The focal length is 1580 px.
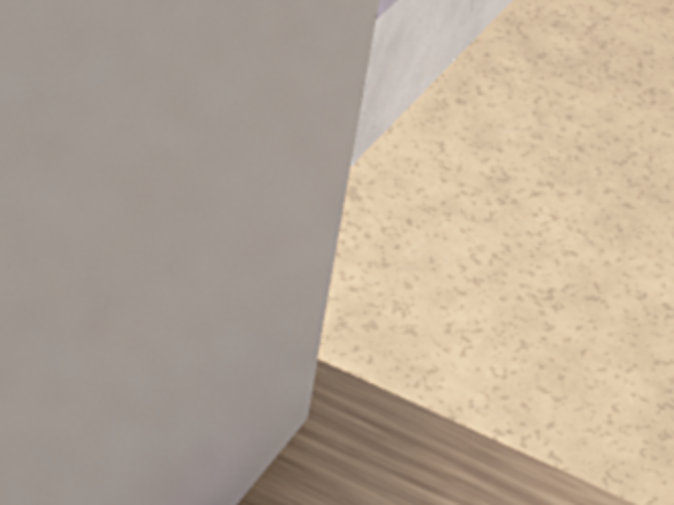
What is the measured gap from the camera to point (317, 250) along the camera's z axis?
2.115 feet

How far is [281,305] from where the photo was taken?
0.63 metres

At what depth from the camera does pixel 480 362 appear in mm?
1985

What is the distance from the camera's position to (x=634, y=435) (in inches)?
75.62

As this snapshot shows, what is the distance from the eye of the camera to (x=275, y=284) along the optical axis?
2.014ft

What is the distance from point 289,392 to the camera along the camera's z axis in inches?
27.12

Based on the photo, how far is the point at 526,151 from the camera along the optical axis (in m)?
2.35

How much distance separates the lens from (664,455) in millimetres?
1901

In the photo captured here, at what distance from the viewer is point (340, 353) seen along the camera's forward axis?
196.2 centimetres
